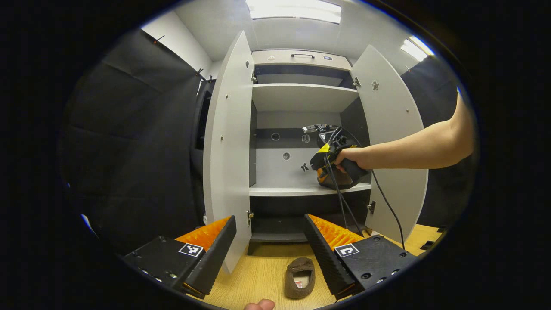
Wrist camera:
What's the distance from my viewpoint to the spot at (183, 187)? ~772 millimetres
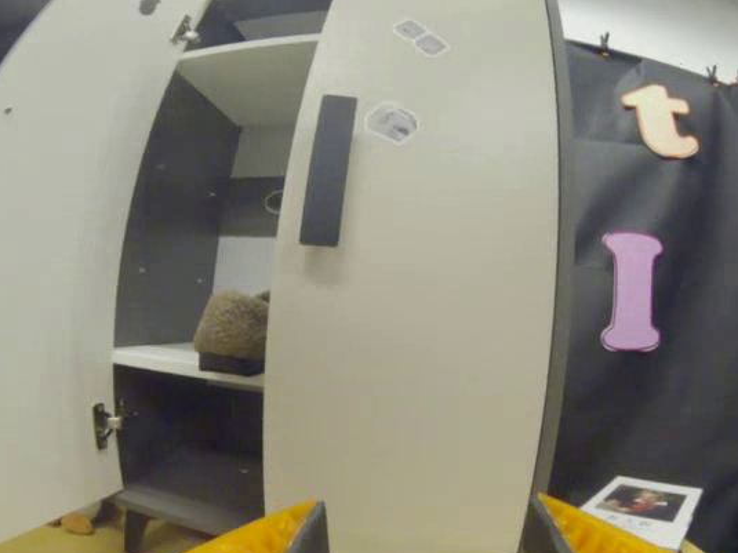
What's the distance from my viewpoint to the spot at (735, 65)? ~866 millimetres
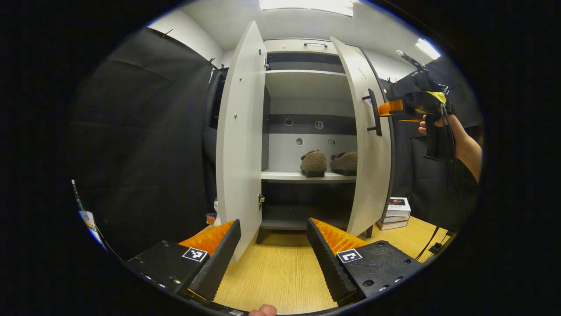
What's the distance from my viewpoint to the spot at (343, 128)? ~703 millimetres
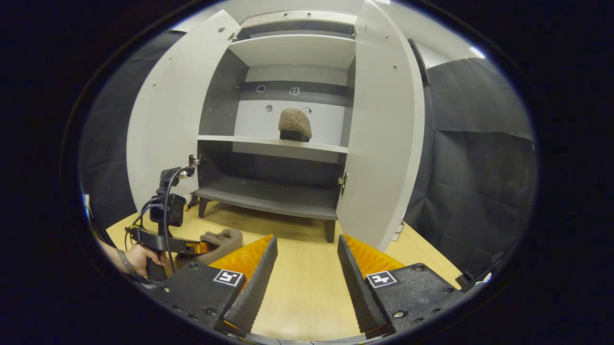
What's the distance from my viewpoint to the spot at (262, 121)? ~615 millimetres
